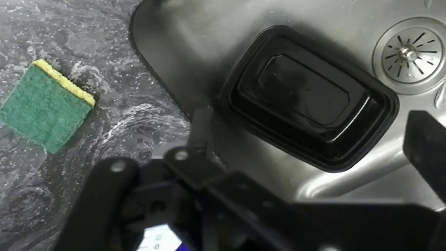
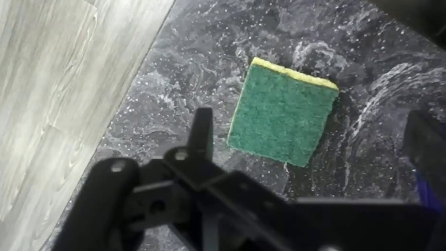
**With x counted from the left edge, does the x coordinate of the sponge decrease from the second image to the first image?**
Yes

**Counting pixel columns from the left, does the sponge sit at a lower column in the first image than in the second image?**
Yes

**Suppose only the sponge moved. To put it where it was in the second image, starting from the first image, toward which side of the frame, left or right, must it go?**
Right

